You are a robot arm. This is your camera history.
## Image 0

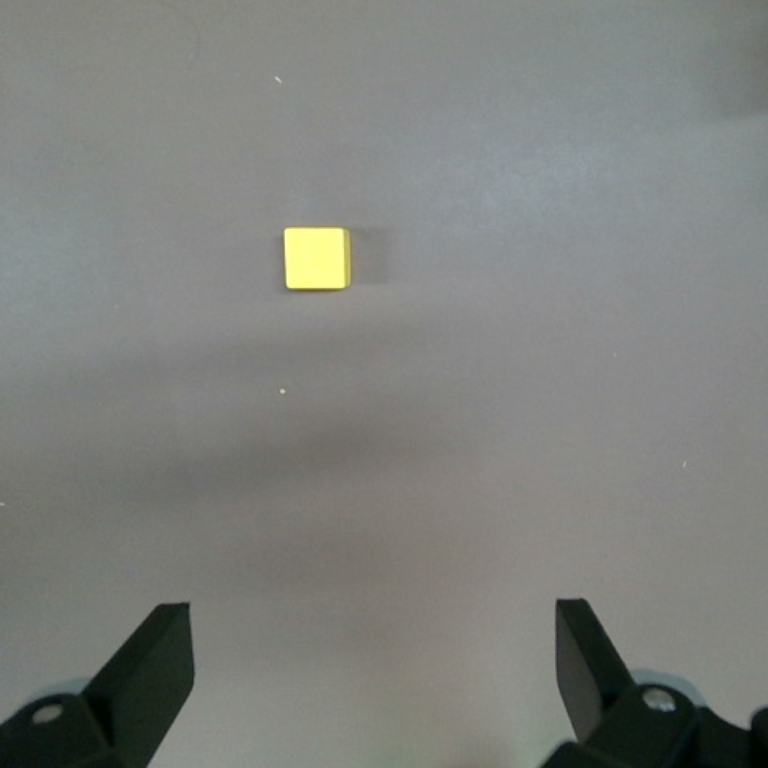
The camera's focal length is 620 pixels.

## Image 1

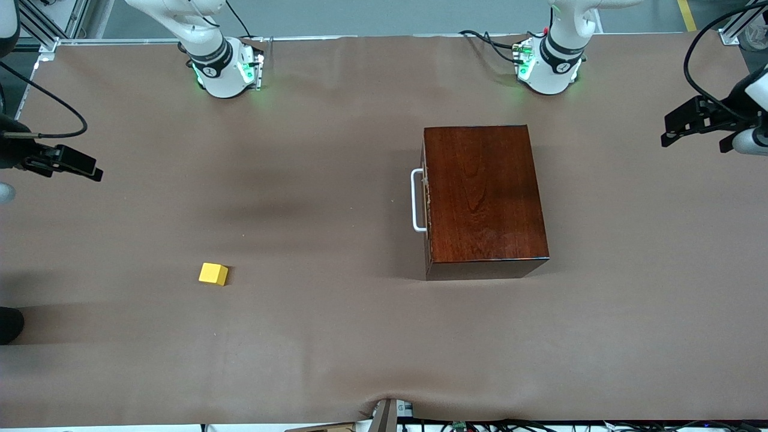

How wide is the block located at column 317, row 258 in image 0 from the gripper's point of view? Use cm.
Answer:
5.5 centimeters
